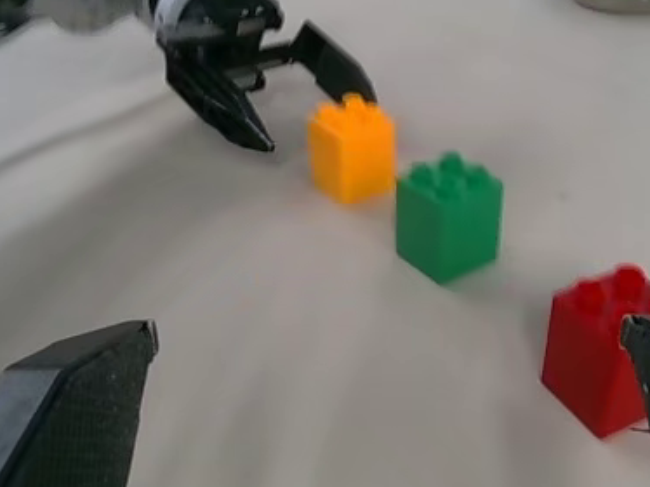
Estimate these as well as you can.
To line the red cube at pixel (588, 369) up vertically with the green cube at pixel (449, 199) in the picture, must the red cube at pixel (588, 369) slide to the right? No
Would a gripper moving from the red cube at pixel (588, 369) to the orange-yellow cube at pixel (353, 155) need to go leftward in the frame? Yes
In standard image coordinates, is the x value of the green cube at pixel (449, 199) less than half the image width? No
